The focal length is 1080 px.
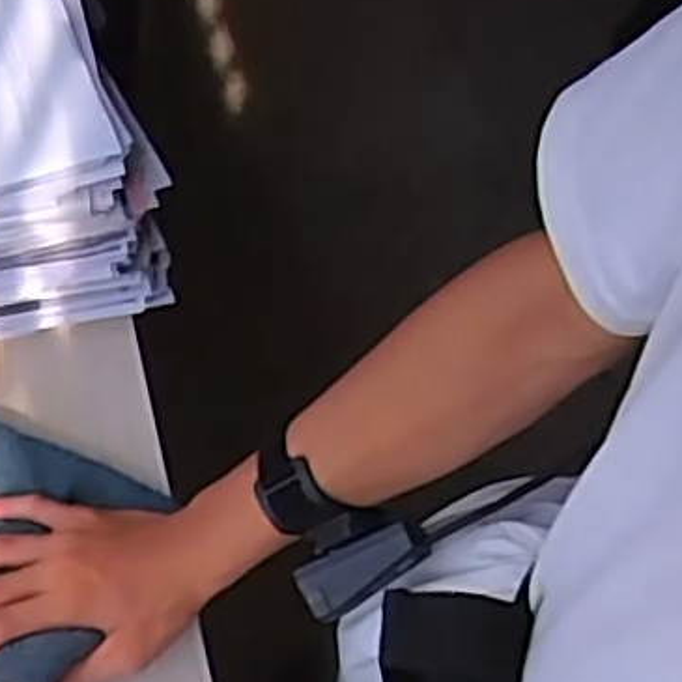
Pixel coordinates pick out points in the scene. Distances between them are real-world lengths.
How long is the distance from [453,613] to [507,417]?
0.096m

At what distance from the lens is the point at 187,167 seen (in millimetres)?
2138

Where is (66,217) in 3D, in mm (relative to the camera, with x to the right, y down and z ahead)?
(-168, -76, 651)

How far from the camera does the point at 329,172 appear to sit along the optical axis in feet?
7.147

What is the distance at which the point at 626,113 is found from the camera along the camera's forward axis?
43.0 cm

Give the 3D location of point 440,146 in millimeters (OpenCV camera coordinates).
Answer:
(188, -383, 2237)

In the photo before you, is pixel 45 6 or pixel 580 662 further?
pixel 45 6

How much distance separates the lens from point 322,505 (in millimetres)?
565

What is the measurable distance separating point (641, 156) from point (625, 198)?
0.017 metres

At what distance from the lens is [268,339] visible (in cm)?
208.1

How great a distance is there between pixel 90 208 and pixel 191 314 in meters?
1.402

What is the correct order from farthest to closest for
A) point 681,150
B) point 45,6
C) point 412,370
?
point 45,6 > point 412,370 > point 681,150

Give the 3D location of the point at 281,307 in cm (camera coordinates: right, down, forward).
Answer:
(-11.8, -6.4, 210.1)

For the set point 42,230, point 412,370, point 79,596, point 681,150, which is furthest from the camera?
point 42,230

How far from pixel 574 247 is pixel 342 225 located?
171.9 cm

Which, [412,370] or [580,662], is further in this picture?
[412,370]

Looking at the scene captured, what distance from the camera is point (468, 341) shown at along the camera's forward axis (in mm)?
507

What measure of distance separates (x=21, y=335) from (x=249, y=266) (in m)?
1.408

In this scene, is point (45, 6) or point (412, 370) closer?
point (412, 370)

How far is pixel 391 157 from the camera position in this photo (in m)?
2.229

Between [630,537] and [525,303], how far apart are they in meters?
0.133

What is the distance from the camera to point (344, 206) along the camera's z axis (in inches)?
85.46

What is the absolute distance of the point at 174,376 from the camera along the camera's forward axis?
6.632 ft
